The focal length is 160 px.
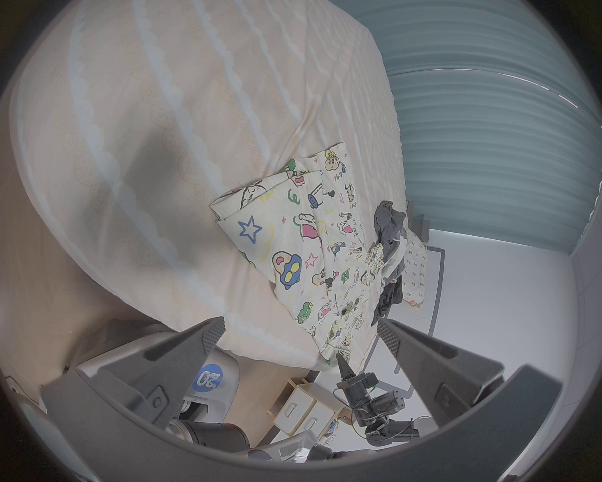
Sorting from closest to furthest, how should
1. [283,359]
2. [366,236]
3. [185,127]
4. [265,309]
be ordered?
[185,127]
[265,309]
[283,359]
[366,236]

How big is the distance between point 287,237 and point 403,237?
0.72 meters

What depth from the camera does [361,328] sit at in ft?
2.25

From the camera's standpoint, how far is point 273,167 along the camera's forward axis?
19.5cm

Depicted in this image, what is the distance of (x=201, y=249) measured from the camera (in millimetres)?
145

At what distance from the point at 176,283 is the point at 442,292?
183.5 centimetres

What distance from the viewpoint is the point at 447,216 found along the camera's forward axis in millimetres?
1434

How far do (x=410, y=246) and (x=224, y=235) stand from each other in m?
1.59

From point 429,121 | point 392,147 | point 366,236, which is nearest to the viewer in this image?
point 366,236

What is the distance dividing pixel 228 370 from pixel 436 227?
2.36 meters

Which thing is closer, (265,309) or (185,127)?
(185,127)

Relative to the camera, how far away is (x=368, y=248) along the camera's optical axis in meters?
0.55

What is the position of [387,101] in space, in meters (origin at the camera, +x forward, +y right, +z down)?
(0.654, 0.480, -0.771)

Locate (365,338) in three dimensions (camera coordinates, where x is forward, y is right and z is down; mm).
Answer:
(814, 373, 563)

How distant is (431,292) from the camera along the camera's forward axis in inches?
48.12

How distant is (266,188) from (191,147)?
0.282 ft

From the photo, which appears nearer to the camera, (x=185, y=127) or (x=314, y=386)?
(x=185, y=127)

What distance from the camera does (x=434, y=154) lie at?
1.06m

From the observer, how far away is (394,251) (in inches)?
25.84

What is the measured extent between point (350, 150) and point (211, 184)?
0.34 metres

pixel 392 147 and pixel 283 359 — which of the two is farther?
pixel 392 147

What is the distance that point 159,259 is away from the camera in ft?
0.38

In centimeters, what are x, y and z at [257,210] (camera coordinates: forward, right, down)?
(15.9, -4.3, -3.1)
